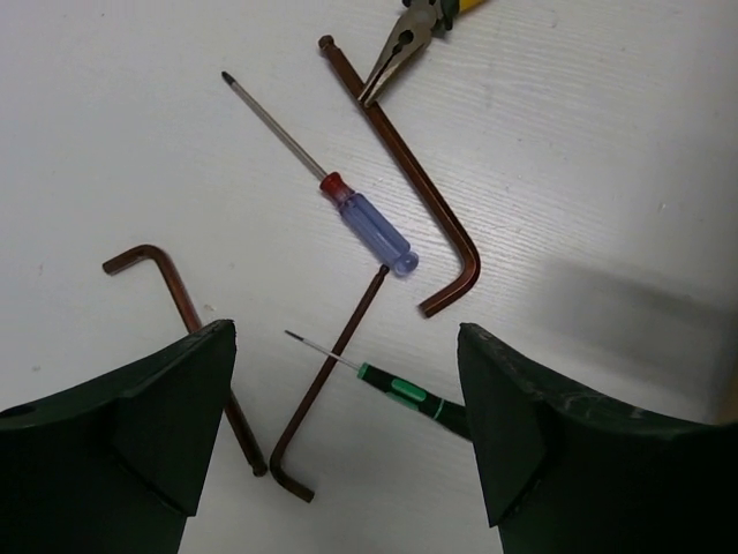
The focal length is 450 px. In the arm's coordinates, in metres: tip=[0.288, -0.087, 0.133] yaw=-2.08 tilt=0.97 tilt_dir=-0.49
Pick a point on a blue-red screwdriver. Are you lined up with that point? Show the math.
Blue-red screwdriver: at (367, 219)
Going straight down, the gripper lands at: (358, 325)
Error right in the image ~ 0.006 m
Error up in the image ~ 0.062 m
Image right, in the arm's axes = (cos(yaw), sin(yaw)) = (cos(-2.08), sin(-2.08)) = (-0.487, -0.873)
Image up, in the arm's axes = (-sin(yaw), cos(yaw)) = (0.873, -0.487)
Move = error right * image right + error up * image up = 0.006 * (-0.487, -0.873) + 0.062 * (0.873, -0.487) = (0.051, -0.035) m
Target = tip + move = (0.288, -0.087) + (0.051, -0.035) = (0.339, -0.122) m
Length of the move = sqrt(0.051**2 + (-0.035)**2) = 0.062 m
Lined up (within 0.02 m)? 0.062 >= 0.02, so no
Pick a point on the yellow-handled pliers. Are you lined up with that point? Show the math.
Yellow-handled pliers: at (401, 49)
Going straight down, the gripper lands at: (358, 325)
Error right in the image ~ 0.026 m
Error up in the image ~ 0.162 m
Image right, in the arm's axes = (cos(yaw), sin(yaw)) = (cos(-2.08), sin(-2.08)) = (-0.487, -0.873)
Image up, in the arm's axes = (-sin(yaw), cos(yaw)) = (0.873, -0.487)
Move = error right * image right + error up * image up = 0.026 * (-0.487, -0.873) + 0.162 * (0.873, -0.487) = (0.129, -0.102) m
Target = tip + move = (0.288, -0.087) + (0.129, -0.102) = (0.417, -0.189) m
Length of the move = sqrt(0.129**2 + (-0.102)**2) = 0.164 m
Lined up (within 0.02 m)? 0.164 >= 0.02, so no
